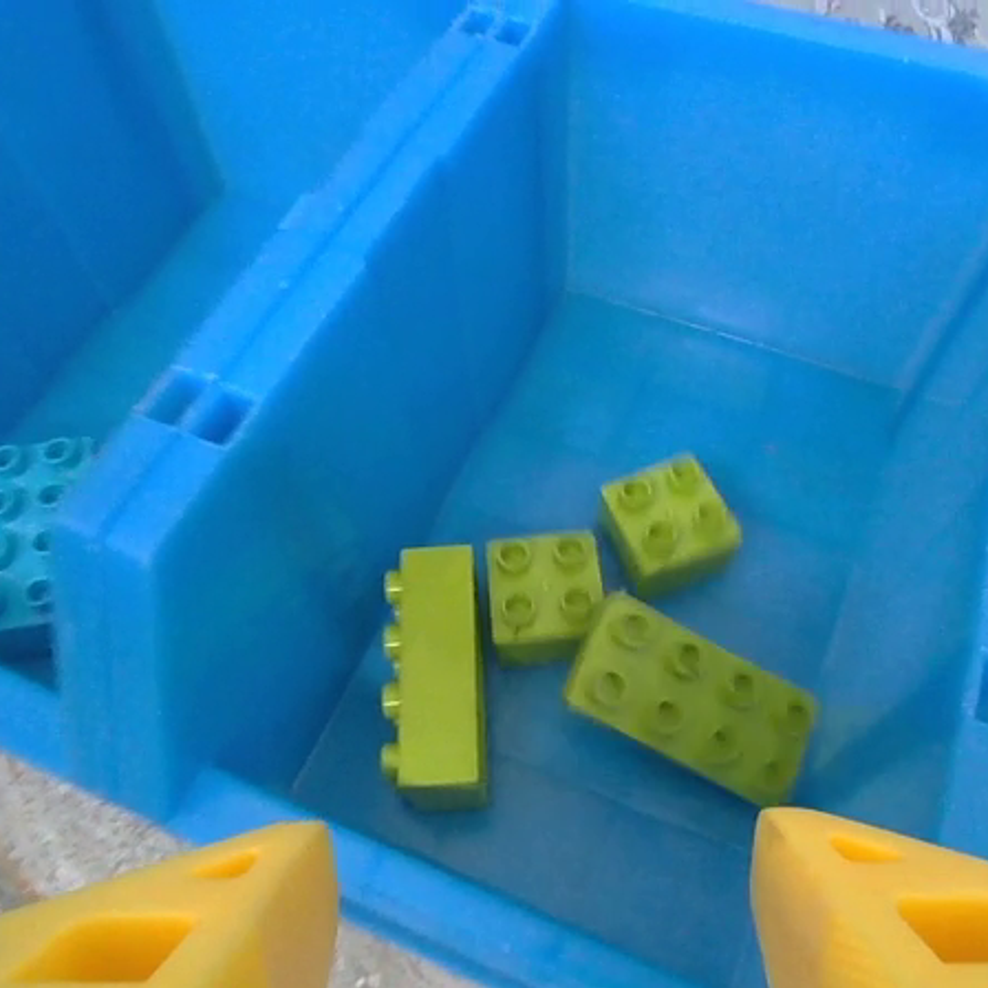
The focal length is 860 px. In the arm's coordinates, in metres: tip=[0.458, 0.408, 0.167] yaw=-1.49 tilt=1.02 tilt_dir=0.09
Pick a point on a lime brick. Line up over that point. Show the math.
Lime brick: at (724, 717)
Going straight down, the gripper lands at: (549, 957)
Offset right in the image ≈ 0.046 m
Offset up in the image ≈ 0.058 m
Image right, in the arm's axes = (cos(yaw), sin(yaw)) = (cos(-1.49), sin(-1.49)) = (0.081, -0.997)
Image up, in the arm's axes = (-sin(yaw), cos(yaw)) = (0.997, 0.081)
Move = offset right × image right + offset up × image up = 0.046 × (0.081, -0.997) + 0.058 × (0.997, 0.081) = (0.062, -0.041) m
New position = tip + move = (0.458, 0.408) + (0.062, -0.041) = (0.520, 0.367) m
Distance to move = √(0.062² + (-0.041)²) = 0.074 m
Lined up before the move (within 0.02 m)? 0.074 ≥ 0.02, so no
